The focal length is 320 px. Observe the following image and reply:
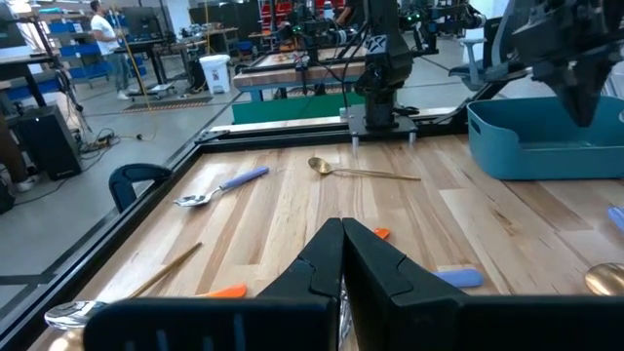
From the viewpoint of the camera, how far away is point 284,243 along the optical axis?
36.5cm

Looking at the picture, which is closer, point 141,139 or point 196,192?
point 196,192

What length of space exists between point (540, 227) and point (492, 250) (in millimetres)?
71

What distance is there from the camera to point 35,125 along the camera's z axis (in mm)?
2850

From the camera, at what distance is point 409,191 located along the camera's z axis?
17.24 inches

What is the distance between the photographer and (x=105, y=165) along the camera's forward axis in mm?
3174

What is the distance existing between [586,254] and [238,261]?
0.348 metres

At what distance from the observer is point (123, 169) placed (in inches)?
19.90

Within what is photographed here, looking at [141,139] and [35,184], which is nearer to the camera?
[35,184]

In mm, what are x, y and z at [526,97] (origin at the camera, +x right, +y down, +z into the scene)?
(339, -128, 498)

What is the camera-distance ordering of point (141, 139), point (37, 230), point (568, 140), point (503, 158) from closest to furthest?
1. point (503, 158)
2. point (568, 140)
3. point (37, 230)
4. point (141, 139)

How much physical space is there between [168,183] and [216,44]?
5.085m

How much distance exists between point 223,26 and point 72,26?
79.66 inches

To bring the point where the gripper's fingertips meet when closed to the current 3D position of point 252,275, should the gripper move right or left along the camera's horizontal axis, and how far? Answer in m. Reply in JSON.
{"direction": "left", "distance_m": 0.074}

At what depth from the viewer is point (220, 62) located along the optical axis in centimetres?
496.2

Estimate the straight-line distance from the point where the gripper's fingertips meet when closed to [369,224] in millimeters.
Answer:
280

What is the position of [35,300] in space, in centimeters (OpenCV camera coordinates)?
(-26.4, 11.6, 29.7)

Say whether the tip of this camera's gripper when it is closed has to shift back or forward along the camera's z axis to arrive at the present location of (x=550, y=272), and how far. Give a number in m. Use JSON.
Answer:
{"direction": "forward", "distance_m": 0.176}

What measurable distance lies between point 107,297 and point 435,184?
417 millimetres

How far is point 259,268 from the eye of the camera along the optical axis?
0.332 meters

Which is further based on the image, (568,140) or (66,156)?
(66,156)

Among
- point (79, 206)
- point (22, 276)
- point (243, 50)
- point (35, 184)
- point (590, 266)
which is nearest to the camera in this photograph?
point (590, 266)

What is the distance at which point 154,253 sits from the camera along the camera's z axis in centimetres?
37.3

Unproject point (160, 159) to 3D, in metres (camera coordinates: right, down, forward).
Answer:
(-1.517, -0.186, 3.105)

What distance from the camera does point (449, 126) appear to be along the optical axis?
60.0 cm

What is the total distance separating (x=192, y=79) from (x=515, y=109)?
5.421 metres

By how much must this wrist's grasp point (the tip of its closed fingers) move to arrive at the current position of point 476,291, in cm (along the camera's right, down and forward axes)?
(13.3, 8.0, 16.7)
